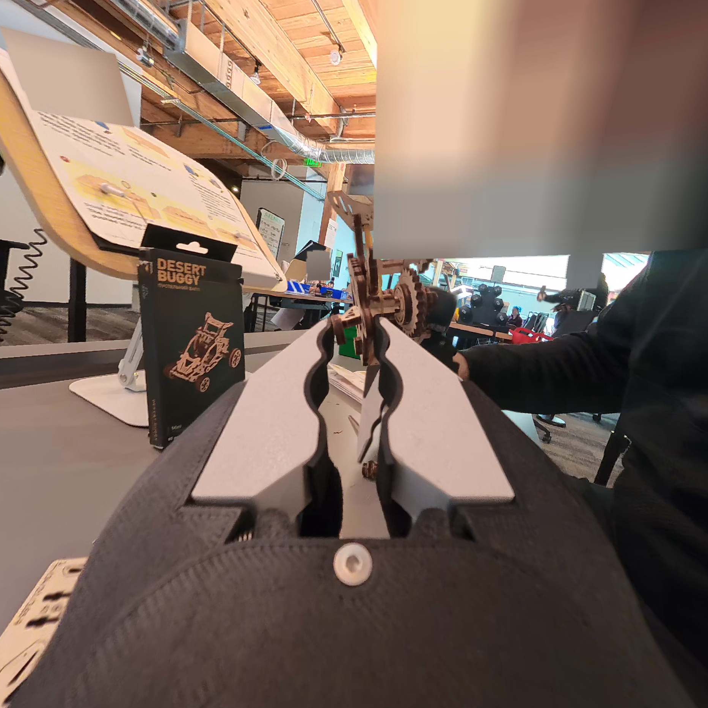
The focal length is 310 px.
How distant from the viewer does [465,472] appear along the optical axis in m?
0.07

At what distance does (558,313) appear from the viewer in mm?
2645

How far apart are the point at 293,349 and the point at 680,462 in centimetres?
30.4

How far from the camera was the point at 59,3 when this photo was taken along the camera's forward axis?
9.754 ft

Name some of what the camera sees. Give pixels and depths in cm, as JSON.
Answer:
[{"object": "instruction sheet", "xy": [141, 185], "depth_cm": 35.5}, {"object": "grey table", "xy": [70, 461], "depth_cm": 25.1}, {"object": "wooden model assembly", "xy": [379, 299], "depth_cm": 15.1}, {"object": "dark kit box", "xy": [192, 346], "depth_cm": 29.7}]

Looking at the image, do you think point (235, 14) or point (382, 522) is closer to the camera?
point (382, 522)

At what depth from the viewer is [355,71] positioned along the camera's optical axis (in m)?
3.71

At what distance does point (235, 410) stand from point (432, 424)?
0.05 m

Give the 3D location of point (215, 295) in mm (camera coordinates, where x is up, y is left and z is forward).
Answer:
(60, 143, 317)

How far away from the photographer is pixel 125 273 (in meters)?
0.28

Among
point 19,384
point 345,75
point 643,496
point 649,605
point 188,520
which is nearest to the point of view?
point 188,520

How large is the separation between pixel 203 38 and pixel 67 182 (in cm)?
394.4

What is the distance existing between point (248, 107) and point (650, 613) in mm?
4594

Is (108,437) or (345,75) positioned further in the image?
(345,75)

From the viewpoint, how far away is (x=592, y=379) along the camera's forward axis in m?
0.41

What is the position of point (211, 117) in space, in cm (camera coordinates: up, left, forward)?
(371.1, 224.4, 479.5)

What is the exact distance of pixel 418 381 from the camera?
9.4 cm

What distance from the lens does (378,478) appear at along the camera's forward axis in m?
0.30
